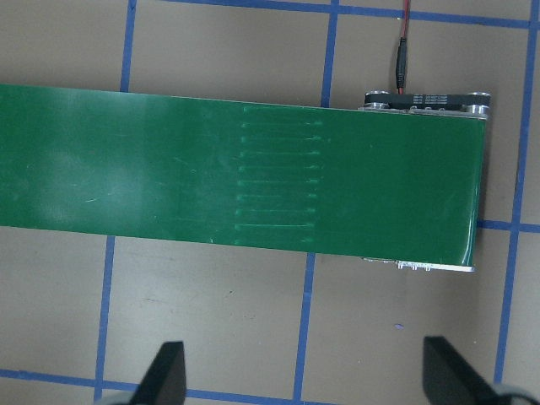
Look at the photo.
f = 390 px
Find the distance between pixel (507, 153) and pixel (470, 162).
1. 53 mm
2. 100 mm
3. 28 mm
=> 2. 100 mm
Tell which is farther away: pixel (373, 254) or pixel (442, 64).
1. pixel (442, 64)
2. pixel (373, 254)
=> 1. pixel (442, 64)
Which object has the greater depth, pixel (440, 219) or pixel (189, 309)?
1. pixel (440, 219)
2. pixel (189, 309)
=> 2. pixel (189, 309)
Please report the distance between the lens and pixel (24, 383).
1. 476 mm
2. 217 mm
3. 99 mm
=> 1. 476 mm
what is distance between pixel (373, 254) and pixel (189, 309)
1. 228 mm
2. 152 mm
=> 1. 228 mm
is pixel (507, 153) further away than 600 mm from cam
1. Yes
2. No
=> 2. No
